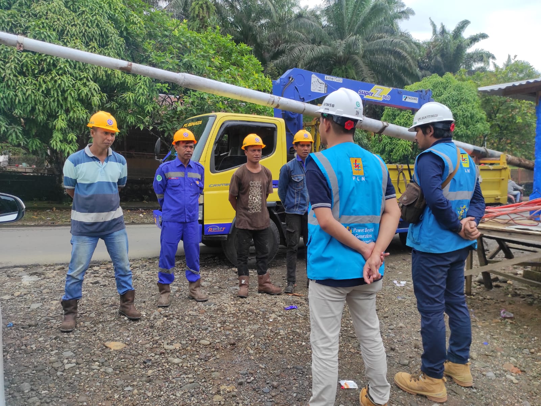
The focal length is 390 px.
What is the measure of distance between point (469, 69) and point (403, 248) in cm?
3004

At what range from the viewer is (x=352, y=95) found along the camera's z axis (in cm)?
216

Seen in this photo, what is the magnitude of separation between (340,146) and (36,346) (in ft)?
9.89

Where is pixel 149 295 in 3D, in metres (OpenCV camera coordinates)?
(-1.41, 1.08, 4.59)

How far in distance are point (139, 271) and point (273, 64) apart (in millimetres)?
17305

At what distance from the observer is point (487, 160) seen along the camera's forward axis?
8398 mm

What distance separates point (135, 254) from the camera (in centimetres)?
677

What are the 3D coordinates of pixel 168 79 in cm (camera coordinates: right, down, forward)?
(-131, -159, 503)

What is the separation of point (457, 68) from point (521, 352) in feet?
105

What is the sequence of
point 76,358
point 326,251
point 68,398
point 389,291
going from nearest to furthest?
point 326,251 → point 68,398 → point 76,358 → point 389,291

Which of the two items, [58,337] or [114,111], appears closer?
[58,337]

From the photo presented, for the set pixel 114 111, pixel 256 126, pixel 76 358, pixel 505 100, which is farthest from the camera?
pixel 505 100

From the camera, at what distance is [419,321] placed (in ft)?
13.2

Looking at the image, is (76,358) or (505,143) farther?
(505,143)

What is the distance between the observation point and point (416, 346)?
3465 mm

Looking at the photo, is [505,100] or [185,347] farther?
[505,100]

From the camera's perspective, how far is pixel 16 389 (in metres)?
2.68

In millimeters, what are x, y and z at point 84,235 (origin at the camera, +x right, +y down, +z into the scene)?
(-1696, 300, 3586)

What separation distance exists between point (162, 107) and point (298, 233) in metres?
8.80

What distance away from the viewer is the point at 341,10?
837 inches

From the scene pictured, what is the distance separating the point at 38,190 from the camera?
13781 mm

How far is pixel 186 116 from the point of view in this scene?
465 inches

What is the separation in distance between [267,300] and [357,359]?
154 centimetres
